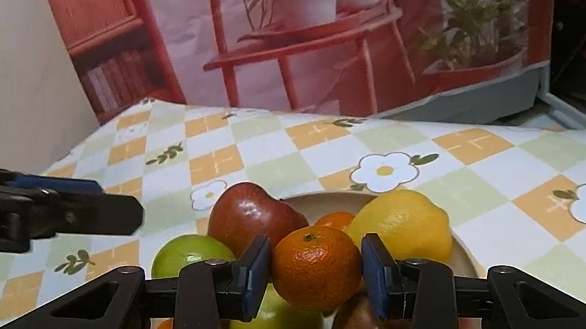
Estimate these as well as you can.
width of the mandarin @ 316,275? [centimeters] Answer: 3.1 cm.
Depth comparison between the mandarin @ 316,275 and the lemon @ 402,223: which is farther? Answer: The lemon.
From where the camera stands, is the counter @ 576,151 or the red apple @ 252,217 closer? Answer: The red apple.
depth of the pale bowl @ 463,260
[centimeters] Answer: 19.9 cm.
